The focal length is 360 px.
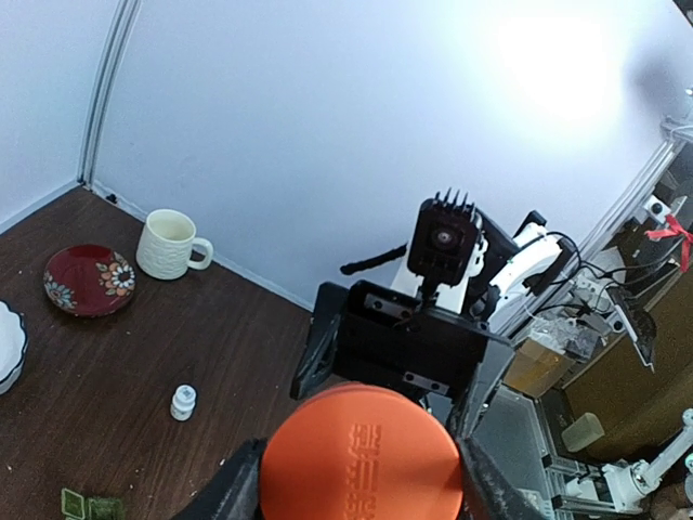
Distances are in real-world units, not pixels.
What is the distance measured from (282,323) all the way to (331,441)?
59.4 centimetres

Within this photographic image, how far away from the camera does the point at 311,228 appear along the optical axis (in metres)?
0.699

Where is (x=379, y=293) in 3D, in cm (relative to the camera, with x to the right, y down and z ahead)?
(1.6, 1.5, 25.2)

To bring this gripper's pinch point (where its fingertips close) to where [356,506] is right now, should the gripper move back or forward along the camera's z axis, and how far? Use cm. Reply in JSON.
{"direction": "back", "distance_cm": 1.7}

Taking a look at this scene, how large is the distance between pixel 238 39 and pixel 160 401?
58.7 centimetres

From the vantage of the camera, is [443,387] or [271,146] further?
[271,146]

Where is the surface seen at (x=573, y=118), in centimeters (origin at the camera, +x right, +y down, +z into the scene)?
(38.8, -27.3, 53.5)

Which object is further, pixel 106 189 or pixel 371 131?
pixel 106 189

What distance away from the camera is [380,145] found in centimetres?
60.6

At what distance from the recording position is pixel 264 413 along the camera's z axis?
19.57 inches

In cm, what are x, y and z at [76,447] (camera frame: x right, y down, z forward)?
(-32.9, 20.7, 30.7)

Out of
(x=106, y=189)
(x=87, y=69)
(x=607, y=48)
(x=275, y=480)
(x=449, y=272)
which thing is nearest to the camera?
(x=275, y=480)

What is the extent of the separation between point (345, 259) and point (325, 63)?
1.229 ft

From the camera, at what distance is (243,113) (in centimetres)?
59.3

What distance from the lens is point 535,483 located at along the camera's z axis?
64.0 cm

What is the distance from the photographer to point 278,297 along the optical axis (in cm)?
70.5

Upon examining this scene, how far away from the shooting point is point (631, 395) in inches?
80.90

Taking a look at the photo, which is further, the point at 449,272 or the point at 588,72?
the point at 588,72

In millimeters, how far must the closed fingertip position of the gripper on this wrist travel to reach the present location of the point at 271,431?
442

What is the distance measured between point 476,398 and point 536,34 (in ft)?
1.953

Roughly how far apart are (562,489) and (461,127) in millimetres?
824

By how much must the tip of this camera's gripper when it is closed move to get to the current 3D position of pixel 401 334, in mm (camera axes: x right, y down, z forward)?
(28, -12, 142)

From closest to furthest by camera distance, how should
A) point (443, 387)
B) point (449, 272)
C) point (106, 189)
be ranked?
point (449, 272) < point (443, 387) < point (106, 189)

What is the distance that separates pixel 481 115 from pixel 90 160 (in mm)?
803

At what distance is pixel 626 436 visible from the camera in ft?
6.286

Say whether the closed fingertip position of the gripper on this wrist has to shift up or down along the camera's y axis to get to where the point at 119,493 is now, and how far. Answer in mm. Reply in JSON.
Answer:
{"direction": "down", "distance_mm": 199}

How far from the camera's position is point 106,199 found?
632 mm
